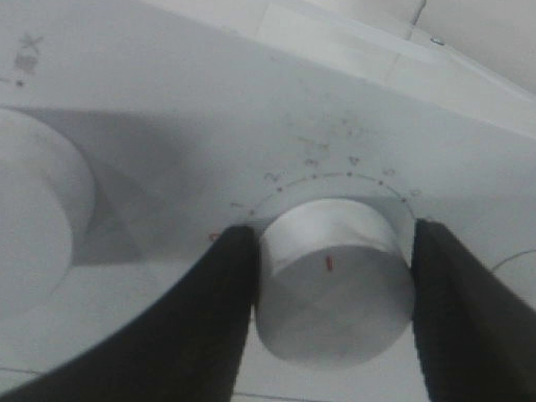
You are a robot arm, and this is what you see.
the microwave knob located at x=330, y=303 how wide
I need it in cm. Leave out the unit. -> 3.3
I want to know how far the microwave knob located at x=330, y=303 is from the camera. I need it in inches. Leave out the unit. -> 4.4
